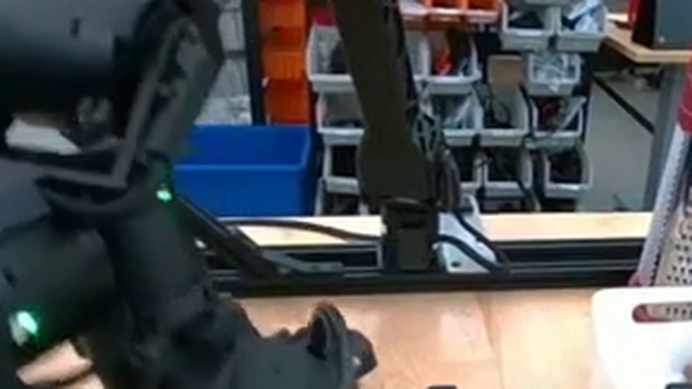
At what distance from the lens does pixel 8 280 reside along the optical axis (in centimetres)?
25.6

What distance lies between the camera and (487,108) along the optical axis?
2395 millimetres

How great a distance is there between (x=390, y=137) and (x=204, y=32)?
0.333m

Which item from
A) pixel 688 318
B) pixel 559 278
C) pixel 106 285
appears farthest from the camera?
pixel 559 278

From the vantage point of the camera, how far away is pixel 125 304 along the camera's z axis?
309 mm

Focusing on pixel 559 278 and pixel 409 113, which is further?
pixel 559 278

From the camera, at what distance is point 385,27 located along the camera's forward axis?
1.834 ft

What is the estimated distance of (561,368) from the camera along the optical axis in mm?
616

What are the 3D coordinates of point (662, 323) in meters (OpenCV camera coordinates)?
(0.251, 0.101, 0.581)

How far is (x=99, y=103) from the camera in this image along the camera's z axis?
291 millimetres

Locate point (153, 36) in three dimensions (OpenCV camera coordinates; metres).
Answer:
(-0.067, -0.056, 0.304)

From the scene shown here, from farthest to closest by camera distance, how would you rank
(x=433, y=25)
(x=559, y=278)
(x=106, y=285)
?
(x=433, y=25) > (x=559, y=278) > (x=106, y=285)

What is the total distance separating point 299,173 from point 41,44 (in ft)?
6.634

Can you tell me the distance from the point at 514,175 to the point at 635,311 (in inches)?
73.65

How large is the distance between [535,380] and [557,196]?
1.874 m

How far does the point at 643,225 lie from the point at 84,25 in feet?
2.295

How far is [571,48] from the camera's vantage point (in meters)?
2.198

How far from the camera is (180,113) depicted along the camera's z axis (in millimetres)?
299

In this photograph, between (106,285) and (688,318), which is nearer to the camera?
(106,285)

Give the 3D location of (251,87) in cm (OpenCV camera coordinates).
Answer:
(-30.5, -35.9, 281.9)

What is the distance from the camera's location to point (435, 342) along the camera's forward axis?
0.667 metres

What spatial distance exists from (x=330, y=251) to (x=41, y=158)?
51.0cm
